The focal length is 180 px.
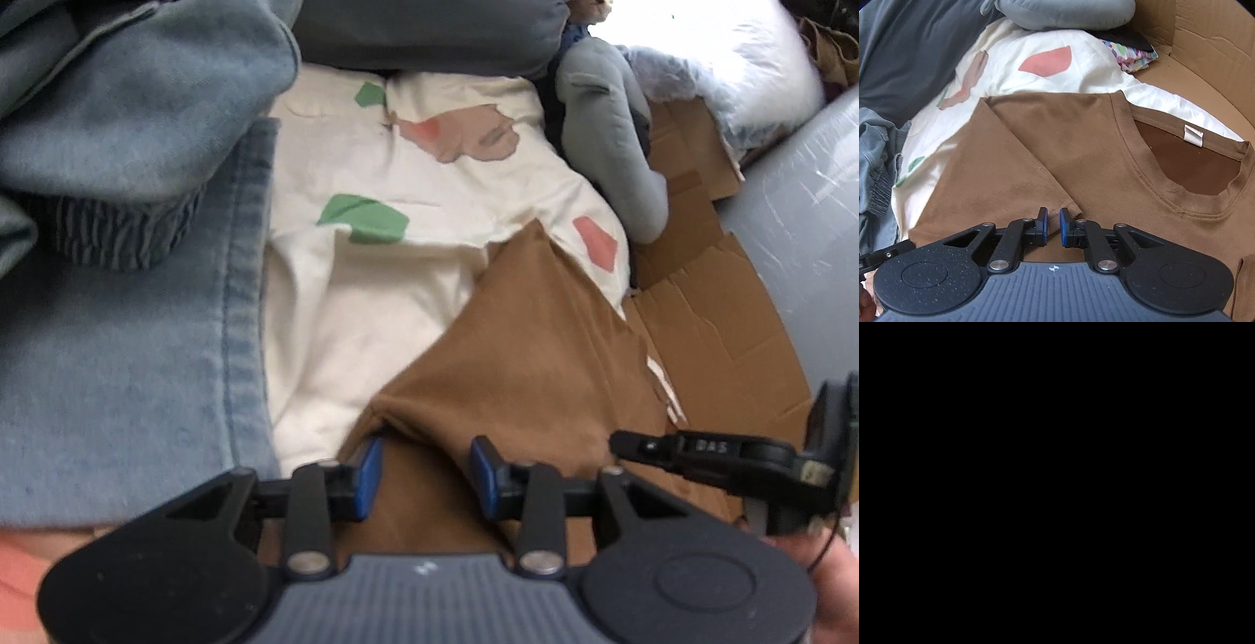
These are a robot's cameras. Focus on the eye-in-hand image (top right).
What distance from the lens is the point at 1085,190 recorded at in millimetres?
171

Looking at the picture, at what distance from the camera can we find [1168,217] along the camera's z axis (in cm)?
14.0

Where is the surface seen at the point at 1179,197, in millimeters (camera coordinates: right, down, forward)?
(118, 30, 144)

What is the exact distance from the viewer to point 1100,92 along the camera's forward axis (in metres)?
0.233

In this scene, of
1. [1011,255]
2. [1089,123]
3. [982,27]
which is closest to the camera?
[1011,255]

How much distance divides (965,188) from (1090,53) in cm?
25.2

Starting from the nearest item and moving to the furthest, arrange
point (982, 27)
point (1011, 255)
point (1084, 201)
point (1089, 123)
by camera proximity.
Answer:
point (1011, 255)
point (1084, 201)
point (1089, 123)
point (982, 27)

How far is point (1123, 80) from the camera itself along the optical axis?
0.251 meters

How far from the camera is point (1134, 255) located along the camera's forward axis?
0.061 m

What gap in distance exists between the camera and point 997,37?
303 mm

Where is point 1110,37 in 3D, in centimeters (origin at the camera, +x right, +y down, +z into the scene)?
(10.0, -22.9, 25.9)

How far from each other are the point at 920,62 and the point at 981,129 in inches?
11.67

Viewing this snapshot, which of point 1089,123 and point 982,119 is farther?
point 982,119

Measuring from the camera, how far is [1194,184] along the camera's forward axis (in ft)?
0.481

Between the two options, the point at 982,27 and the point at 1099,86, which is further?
the point at 982,27

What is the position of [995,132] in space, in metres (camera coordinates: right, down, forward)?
(-0.076, -0.043, 0.225)

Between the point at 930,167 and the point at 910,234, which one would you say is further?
the point at 930,167

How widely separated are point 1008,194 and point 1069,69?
181 millimetres

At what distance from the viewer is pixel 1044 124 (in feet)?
0.720

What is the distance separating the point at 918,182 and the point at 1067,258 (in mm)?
248

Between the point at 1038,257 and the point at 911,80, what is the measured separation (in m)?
0.467

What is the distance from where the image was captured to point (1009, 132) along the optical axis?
221 mm

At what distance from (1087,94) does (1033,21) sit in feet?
0.591
